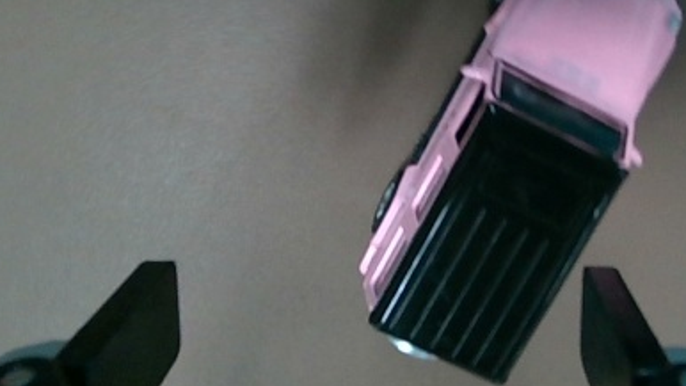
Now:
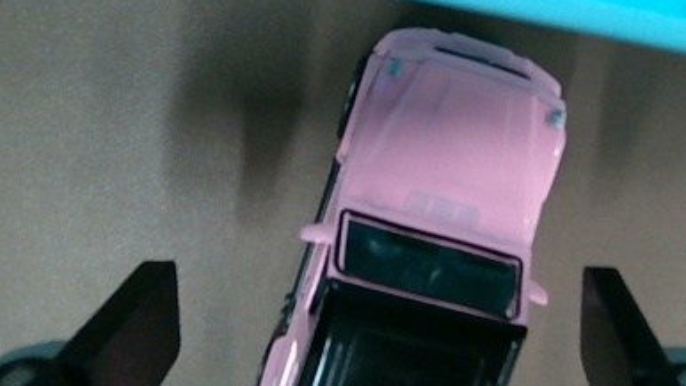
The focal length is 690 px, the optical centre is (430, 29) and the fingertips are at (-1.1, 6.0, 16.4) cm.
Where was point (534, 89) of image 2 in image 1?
out of view
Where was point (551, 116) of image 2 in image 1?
[669, 20]
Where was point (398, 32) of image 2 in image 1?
out of view
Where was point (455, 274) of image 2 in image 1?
[576, 125]
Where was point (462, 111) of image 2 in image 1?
[602, 2]
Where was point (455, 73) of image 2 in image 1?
out of view
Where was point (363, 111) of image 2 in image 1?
out of view
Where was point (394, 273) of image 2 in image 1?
[533, 112]
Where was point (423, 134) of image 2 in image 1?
[569, 14]
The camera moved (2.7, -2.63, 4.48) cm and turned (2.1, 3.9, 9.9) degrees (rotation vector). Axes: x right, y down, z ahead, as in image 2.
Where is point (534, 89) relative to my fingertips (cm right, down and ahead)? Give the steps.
Same point in image 1: out of view, so can't triangulate
Depth by eye ≈ 16.0 cm
Right of the camera = (x − centre x) × depth / focal length = (534 − 430) × 16.0 / 690 = 2.4 cm
Down from the camera = (y − centre y) × depth / focal length = (89 − 29) × 16.0 / 690 = 1.4 cm
From the fingertips = (right, down, depth) − fingertips = (2.4, 1.4, 16.0) − (-1.1, 6.0, 16.4) = (3.5, -4.6, -0.4) cm
Would the fingertips close on that exact spot? no
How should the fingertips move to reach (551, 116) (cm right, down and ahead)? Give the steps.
Same point in image 1: (669, 20)
Lens distortion: small
With the camera's turn undone = (669, 20) rotated by (-2.1, -3.9, -9.9) degrees = (615, 9)
Parallax in y = 9 − 116 = -107 px
Pixels from centre = 9 − 29 = -20 px
Depth = (focal length × move down − pixels from centre × move ahead) / parallax = (690 × (-2.63) − (-20) × 4.48) / (-107) = (-1814.7 − (-89.6)) / (-107) = -1725.1 / (-107) = 16.1 cm
Right of the camera = (x − centre x) × depth / focal length = (551 − 430) × 16.1 / 690 = 2.8 cm
Down from the camera = (y − centre y) × depth / focal length = (116 − 29) × 16.1 / 690 = 2.0 cm
From the fingertips = (right, down, depth) − fingertips = (2.8, 2.0, 16.1) − (-1.1, 6.0, 16.4) = (3.9, -4.0, -0.3) cm
Would the fingertips close on that exact spot? no
